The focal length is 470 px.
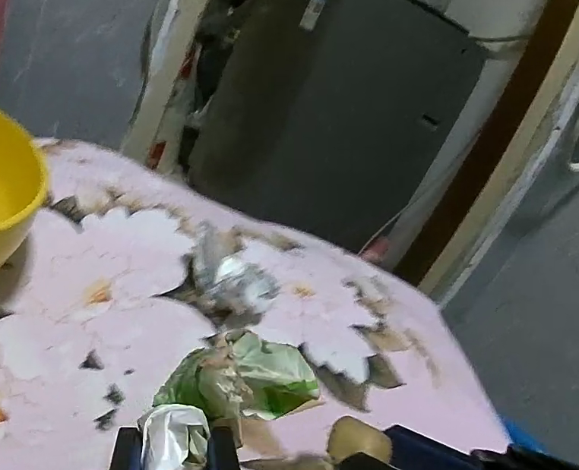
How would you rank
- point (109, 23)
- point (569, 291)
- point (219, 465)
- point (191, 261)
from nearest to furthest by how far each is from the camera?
point (219, 465), point (191, 261), point (109, 23), point (569, 291)

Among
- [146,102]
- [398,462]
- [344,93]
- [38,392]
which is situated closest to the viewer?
[38,392]

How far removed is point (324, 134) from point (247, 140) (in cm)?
21.8

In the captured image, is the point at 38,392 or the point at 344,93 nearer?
the point at 38,392

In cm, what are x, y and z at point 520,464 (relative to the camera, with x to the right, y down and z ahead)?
(11.1, 9.4, 17.5)

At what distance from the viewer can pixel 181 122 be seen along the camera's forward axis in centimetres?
157.6

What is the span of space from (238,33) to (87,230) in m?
1.340

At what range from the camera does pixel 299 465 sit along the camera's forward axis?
200 millimetres

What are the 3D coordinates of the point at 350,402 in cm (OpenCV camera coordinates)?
(3.7, 9.0, 24.8)

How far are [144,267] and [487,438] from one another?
0.249 meters

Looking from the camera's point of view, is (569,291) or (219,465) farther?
(569,291)

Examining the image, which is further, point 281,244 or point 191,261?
point 281,244

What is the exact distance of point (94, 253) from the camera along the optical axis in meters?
0.234

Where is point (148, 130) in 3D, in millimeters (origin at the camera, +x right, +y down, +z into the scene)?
(-195, -155, 645)

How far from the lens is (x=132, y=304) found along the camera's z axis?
0.730 feet

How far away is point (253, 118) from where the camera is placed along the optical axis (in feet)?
4.019

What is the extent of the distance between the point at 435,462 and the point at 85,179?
25.6cm

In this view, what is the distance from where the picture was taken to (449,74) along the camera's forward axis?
1.174m

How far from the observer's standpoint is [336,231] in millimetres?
1335

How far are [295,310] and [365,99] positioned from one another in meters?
0.956

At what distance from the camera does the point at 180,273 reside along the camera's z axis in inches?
9.81

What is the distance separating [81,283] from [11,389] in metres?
0.075

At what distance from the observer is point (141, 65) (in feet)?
1.921
